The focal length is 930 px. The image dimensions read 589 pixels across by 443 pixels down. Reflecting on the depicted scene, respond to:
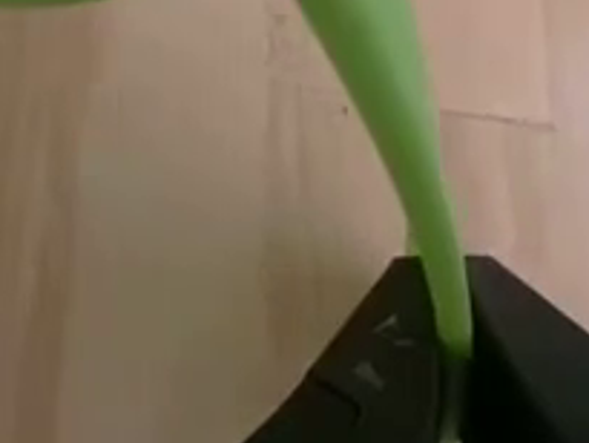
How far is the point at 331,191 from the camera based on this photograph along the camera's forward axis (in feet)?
0.398

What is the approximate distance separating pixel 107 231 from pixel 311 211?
2.6 centimetres

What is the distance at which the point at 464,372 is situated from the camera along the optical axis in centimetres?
8.9

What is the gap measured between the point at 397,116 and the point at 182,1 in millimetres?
48

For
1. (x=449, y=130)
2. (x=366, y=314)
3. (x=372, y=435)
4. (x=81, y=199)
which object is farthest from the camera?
(x=449, y=130)

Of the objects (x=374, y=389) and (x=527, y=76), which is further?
(x=527, y=76)

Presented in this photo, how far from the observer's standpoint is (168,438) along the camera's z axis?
0.351 ft

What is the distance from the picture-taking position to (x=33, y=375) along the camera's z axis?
104mm

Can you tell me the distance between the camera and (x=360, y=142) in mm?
124

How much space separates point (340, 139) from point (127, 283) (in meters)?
0.034

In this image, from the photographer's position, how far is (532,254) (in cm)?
13.1

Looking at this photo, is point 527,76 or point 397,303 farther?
point 527,76

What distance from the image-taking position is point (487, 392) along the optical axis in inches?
3.27

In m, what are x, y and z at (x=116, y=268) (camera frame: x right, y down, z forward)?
(-0.020, 0.005, 0.109)

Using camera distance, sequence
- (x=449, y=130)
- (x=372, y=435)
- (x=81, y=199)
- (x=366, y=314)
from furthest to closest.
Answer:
(x=449, y=130) → (x=81, y=199) → (x=366, y=314) → (x=372, y=435)

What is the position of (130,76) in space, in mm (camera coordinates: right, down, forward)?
(-20, -18, 115)

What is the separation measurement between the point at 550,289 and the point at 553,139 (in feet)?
0.075

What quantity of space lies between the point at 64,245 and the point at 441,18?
0.210ft

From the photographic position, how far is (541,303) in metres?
0.091

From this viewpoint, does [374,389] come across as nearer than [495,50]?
Yes

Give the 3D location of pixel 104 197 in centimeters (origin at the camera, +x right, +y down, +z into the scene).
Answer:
(-2.2, -0.3, 11.1)

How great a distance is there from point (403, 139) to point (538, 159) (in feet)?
0.190

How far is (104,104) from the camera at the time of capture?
0.372ft
